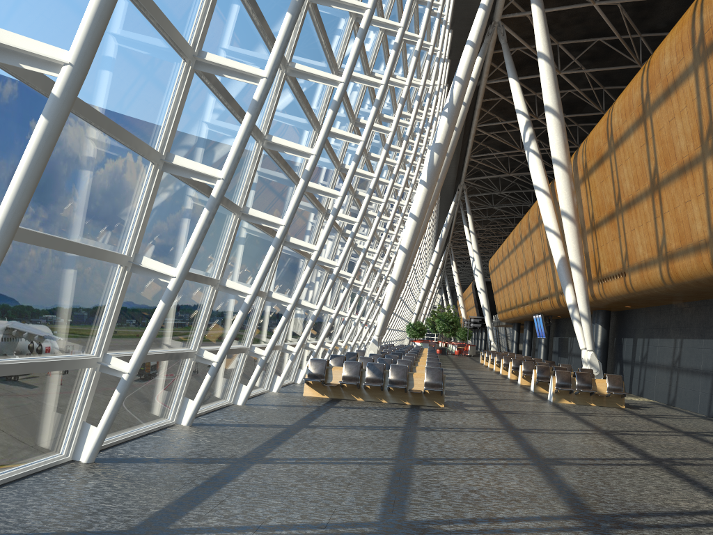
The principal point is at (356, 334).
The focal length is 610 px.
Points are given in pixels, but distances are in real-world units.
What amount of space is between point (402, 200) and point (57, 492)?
945 inches

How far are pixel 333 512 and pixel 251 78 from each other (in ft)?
14.5

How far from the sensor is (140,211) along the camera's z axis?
21.2 feet

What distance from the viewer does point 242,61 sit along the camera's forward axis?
7710mm

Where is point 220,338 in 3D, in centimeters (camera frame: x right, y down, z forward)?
(-228, 8, 1029)

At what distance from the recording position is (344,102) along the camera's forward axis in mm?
13150

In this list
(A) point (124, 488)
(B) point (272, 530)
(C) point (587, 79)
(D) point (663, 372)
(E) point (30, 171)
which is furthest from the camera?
(C) point (587, 79)

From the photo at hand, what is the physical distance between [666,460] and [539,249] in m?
20.5

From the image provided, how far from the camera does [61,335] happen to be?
19.1 ft

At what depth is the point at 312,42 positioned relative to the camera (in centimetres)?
1001

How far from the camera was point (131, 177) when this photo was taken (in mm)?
6123

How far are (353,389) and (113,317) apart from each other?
8.22m

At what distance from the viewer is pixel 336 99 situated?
29.3 ft

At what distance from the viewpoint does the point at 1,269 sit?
4762 millimetres

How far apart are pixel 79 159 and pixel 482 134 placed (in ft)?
146

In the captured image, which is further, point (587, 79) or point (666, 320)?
point (587, 79)

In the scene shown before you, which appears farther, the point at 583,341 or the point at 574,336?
the point at 574,336

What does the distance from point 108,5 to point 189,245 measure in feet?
9.58

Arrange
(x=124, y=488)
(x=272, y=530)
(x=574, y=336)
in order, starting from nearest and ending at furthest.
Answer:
(x=272, y=530) → (x=124, y=488) → (x=574, y=336)

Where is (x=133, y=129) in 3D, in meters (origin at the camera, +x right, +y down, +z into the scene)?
(-2.14, -1.96, 5.88)

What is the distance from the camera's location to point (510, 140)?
157ft

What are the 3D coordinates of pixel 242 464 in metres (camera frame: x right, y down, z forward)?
(-1.29, 1.47, 6.94)
